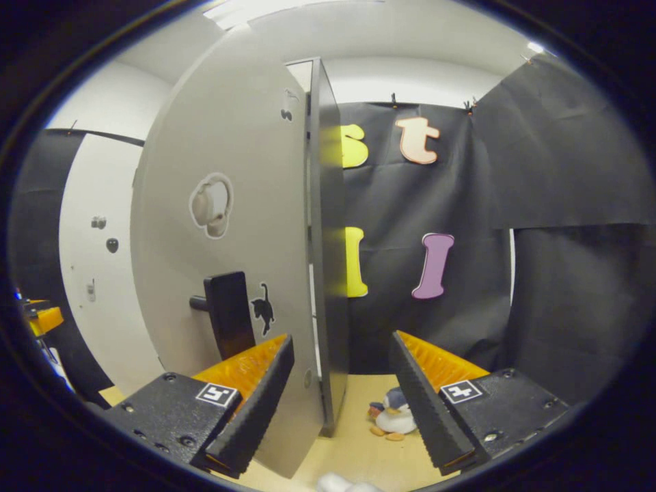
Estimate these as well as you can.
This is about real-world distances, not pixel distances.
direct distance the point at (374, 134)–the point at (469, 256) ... 72 cm
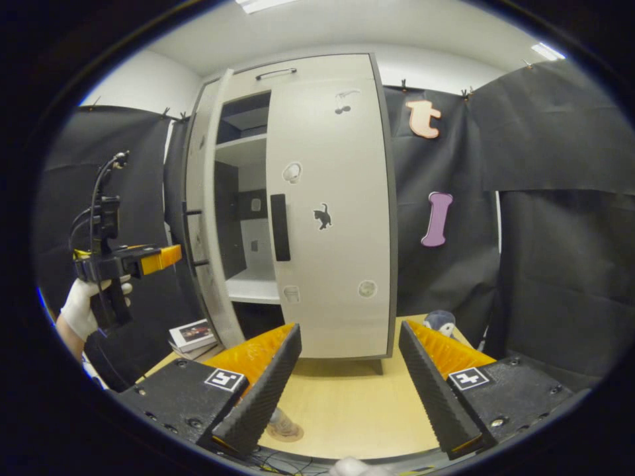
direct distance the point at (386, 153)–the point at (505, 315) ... 107 cm
